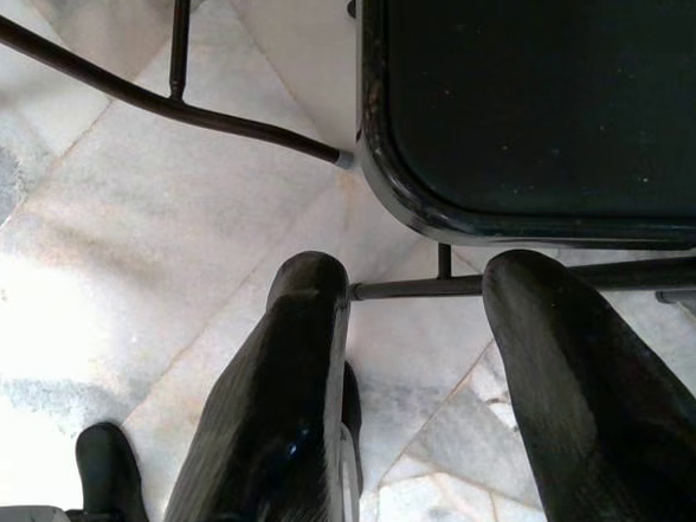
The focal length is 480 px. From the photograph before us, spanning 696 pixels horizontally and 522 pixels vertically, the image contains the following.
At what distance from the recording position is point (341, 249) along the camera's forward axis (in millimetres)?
660

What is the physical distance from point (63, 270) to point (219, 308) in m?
0.23

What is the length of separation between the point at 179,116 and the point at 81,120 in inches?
9.48

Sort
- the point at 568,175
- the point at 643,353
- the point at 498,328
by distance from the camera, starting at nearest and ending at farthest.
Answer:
the point at 643,353 → the point at 498,328 → the point at 568,175

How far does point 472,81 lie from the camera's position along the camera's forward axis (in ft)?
0.88

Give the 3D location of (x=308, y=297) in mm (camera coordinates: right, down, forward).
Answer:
(-7, 6, 82)

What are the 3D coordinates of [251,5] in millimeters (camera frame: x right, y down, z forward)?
(-140, -373, 691)

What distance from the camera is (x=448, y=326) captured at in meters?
0.65

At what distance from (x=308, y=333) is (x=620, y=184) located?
0.26 meters

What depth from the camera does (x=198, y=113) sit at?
55.1 centimetres

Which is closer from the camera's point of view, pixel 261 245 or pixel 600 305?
pixel 600 305

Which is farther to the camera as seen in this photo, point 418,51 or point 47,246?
point 47,246

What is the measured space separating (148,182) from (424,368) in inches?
18.28

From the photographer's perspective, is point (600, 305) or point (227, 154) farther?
point (227, 154)

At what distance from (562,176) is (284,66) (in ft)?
1.72

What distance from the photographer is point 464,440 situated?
0.64m

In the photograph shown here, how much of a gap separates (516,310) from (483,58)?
224 mm

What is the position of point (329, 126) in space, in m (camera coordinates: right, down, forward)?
(-0.025, -0.191, 0.674)

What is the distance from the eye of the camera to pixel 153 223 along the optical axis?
670 millimetres

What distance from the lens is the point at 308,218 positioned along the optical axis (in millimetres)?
664

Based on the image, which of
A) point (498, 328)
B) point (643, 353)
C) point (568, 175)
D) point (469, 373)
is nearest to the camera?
point (643, 353)

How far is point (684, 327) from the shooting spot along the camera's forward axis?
65.3cm

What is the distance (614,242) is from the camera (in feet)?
0.89
